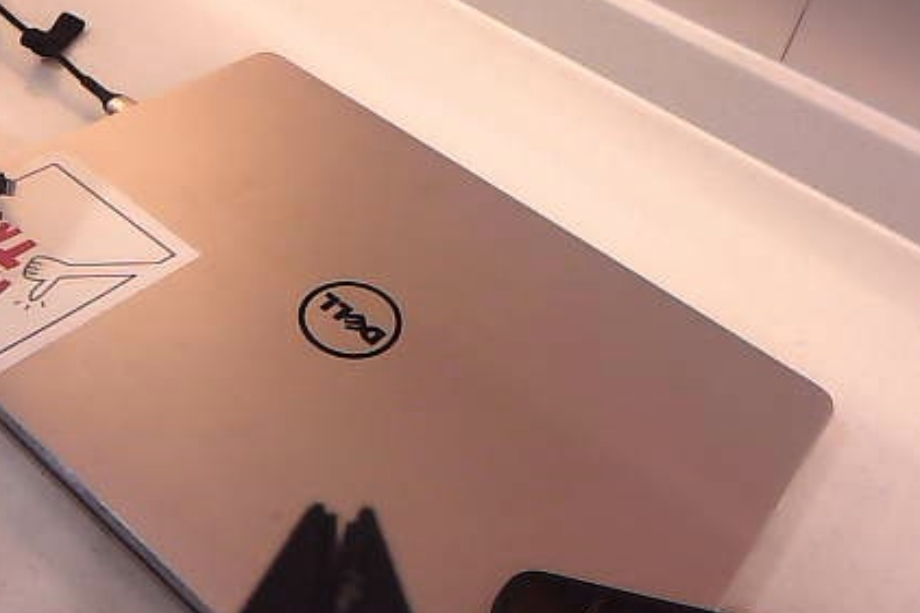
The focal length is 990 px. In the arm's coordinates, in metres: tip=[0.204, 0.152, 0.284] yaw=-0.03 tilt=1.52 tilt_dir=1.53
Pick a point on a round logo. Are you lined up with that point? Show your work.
Round logo: pixel (349, 319)
Spot straight below the gripper: below the picture
Gap right in the picture ≈ 0.007 m
Gap up in the picture ≈ 0.221 m
Picture right, in the arm's axes = (cos(yaw), sin(yaw)) = (cos(-0.03), sin(-0.03)) = (1.000, -0.030)
Picture up, in the arm's axes = (-sin(yaw), cos(yaw)) = (0.030, 1.000)
Move = gap right × picture right + gap up × picture up = 0.007 × (1.000, -0.030) + 0.221 × (0.030, 1.000) = (0.014, 0.221) m
Target = tip + move = (0.204, 0.152) + (0.014, 0.221) = (0.218, 0.373) m
Length of the move = √(0.014² + 0.221²) = 0.221 m
Lined up (within 0.02 m)? 0.221 ≥ 0.02, so no
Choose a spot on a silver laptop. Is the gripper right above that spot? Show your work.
Silver laptop: pixel (243, 308)
Spot straight below the gripper: below the picture
Gap right in the picture ≈ -0.033 m
Gap up in the picture ≈ 0.219 m
Picture right, in the arm's axes = (cos(yaw), sin(yaw)) = (cos(-0.03), sin(-0.03)) = (1.000, -0.030)
Picture up, in the arm's axes = (-sin(yaw), cos(yaw)) = (0.030, 1.000)
Move = gap right × picture right + gap up × picture up = -0.033 × (1.000, -0.030) + 0.219 × (0.030, 1.000) = (-0.026, 0.220) m
Target = tip + move = (0.204, 0.152) + (-0.026, 0.220) = (0.178, 0.372) m
Length of the move = √((-0.026)² + 0.220²) = 0.222 m
Lined up (within 0.02 m)? 0.222 ≥ 0.02, so no
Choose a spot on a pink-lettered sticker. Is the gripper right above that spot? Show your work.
Pink-lettered sticker: pixel (16, 271)
Spot straight below the gripper: below the picture
Gap right in the picture ≈ -0.117 m
Gap up in the picture ≈ 0.222 m
Picture right, in the arm's axes = (cos(yaw), sin(yaw)) = (cos(-0.03), sin(-0.03)) = (1.000, -0.030)
Picture up, in the arm's axes = (-sin(yaw), cos(yaw)) = (0.030, 1.000)
Move = gap right × picture right + gap up × picture up = -0.117 × (1.000, -0.030) + 0.222 × (0.030, 1.000) = (-0.110, 0.226) m
Target = tip + move = (0.204, 0.152) + (-0.110, 0.226) = (0.094, 0.378) m
Length of the move = √((-0.110)² + 0.226²) = 0.251 m
Lined up (within 0.02 m)? 0.251 ≥ 0.02, so no
